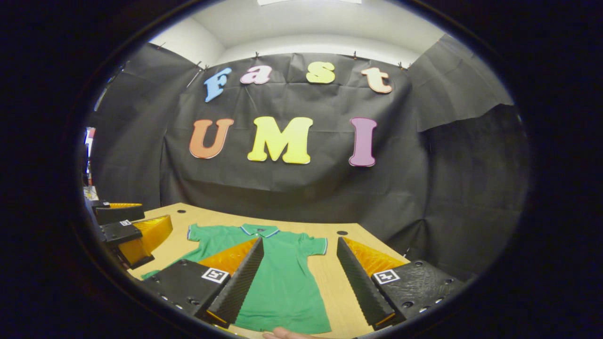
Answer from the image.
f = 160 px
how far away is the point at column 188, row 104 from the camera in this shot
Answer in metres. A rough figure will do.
About 0.79 metres.

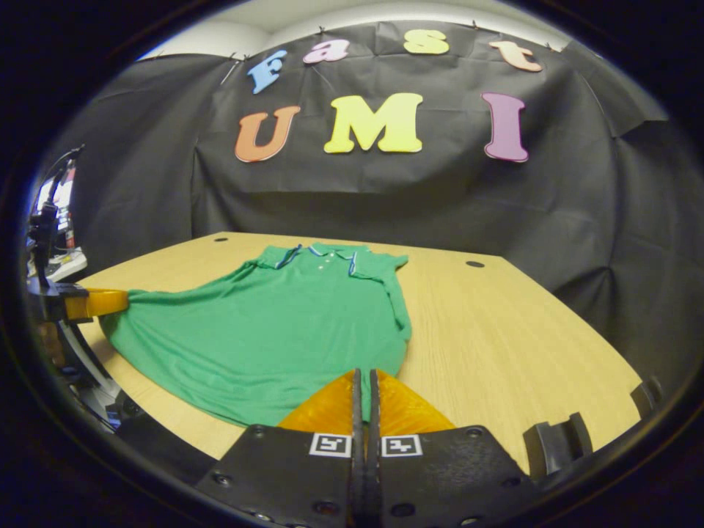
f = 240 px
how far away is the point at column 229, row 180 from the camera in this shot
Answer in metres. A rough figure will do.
About 0.88 metres.

